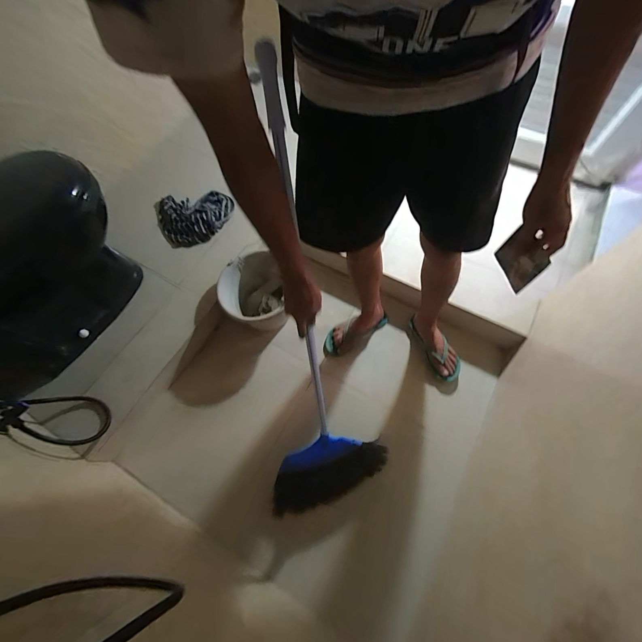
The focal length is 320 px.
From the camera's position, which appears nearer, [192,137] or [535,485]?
[535,485]

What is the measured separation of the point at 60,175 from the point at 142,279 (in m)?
0.40

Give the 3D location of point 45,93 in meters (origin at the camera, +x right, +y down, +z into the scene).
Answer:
(-0.938, -0.773, 1.083)

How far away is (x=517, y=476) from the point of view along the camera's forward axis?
738 millimetres

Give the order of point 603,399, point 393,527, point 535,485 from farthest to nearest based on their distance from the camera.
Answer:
point 393,527
point 535,485
point 603,399

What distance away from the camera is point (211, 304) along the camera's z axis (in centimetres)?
113.7

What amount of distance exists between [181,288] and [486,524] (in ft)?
3.77

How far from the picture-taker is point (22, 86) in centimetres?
99.0

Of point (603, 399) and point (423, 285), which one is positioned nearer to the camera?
point (603, 399)

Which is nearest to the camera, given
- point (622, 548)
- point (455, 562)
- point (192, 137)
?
point (622, 548)

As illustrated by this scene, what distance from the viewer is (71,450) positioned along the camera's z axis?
2.906 feet

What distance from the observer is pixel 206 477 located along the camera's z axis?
1.12m

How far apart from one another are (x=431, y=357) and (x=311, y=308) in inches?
25.42

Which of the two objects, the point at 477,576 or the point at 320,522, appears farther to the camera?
the point at 320,522

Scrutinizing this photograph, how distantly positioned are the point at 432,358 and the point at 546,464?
472 millimetres

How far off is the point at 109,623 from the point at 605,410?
0.90 metres

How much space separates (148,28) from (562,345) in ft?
3.18

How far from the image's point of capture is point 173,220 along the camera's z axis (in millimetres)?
1248

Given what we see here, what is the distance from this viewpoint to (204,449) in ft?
3.81

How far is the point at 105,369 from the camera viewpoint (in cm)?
104.6

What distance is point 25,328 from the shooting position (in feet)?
3.10

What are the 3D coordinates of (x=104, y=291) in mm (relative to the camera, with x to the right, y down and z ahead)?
(-700, -95, 1030)

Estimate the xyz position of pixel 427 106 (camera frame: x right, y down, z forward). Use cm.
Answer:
(14.3, -28.8, 42.8)
